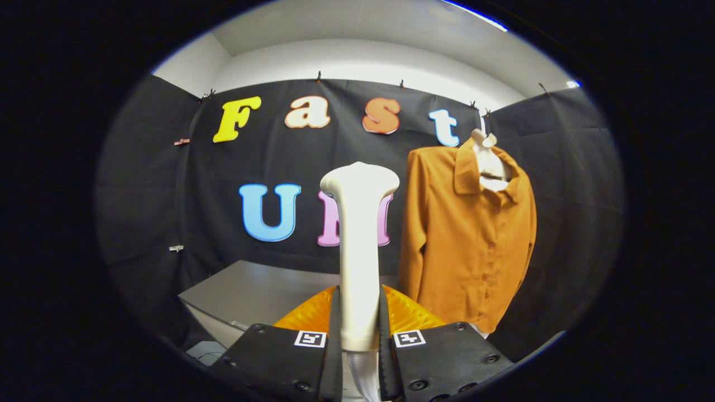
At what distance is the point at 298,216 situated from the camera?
0.838 m

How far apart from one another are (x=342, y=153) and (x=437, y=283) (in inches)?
30.48

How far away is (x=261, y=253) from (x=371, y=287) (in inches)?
34.47

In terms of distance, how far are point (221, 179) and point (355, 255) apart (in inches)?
37.83

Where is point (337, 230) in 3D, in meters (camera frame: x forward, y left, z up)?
(0.884, 0.115, -0.123)

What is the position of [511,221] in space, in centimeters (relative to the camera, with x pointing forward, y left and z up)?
(35.6, -39.1, -3.9)

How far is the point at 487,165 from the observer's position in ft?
1.229

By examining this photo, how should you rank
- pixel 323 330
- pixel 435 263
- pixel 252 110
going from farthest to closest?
1. pixel 252 110
2. pixel 435 263
3. pixel 323 330

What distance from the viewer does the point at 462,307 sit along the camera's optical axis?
0.333m

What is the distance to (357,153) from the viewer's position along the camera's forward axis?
88.9 centimetres

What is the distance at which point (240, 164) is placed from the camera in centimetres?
75.0

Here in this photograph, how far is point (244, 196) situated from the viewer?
30.24 inches

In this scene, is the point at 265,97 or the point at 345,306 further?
the point at 265,97

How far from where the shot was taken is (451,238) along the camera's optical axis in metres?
0.350

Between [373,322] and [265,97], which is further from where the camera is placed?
[265,97]

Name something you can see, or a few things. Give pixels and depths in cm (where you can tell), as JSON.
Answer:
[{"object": "orange shirt", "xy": [466, 239], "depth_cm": 34.9}, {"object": "grey table", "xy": [251, 291], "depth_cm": 34.6}, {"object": "white hanger", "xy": [487, 153]}, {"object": "garment steamer", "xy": [359, 251], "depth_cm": 13.0}]

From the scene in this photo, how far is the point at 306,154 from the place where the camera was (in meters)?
0.823

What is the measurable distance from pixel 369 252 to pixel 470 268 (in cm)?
34.4
